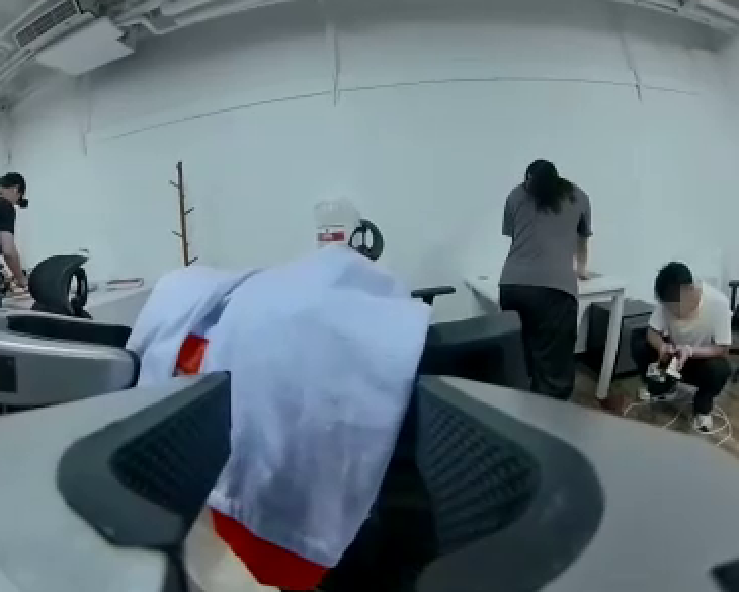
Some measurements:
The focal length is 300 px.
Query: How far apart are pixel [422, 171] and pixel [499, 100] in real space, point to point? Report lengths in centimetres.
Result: ~74 centimetres
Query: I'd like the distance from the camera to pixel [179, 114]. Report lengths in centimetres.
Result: Looks like 181 centimetres.
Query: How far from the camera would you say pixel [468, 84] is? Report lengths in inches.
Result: Estimated at 67 inches.
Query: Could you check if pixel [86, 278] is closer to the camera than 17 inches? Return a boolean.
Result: False
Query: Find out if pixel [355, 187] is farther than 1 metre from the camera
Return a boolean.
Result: True
